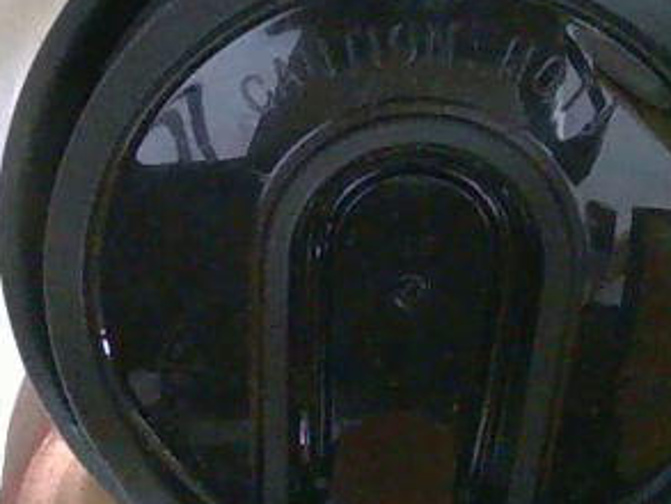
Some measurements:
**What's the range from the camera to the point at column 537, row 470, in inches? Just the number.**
3.7

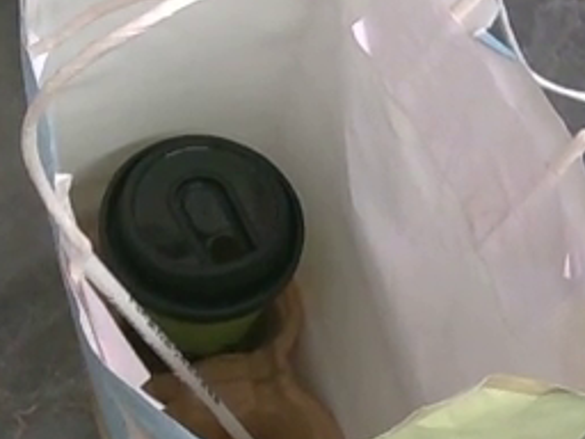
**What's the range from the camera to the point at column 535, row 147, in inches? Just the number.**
10.7

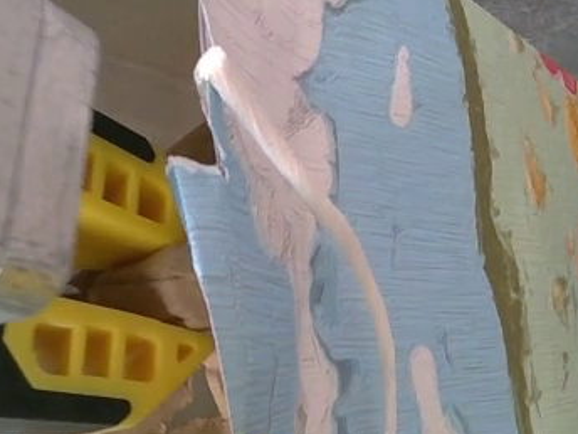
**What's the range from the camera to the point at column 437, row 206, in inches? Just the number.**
6.2

